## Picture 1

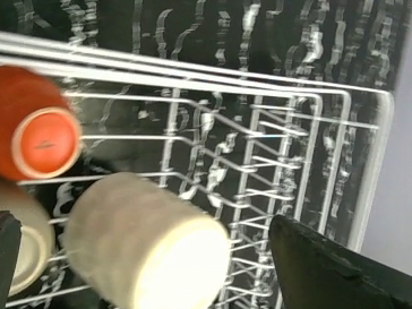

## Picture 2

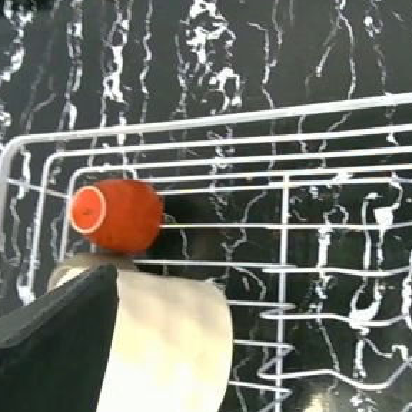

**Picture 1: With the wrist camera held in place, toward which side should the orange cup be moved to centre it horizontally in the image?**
Right.

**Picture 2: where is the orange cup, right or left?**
Left.

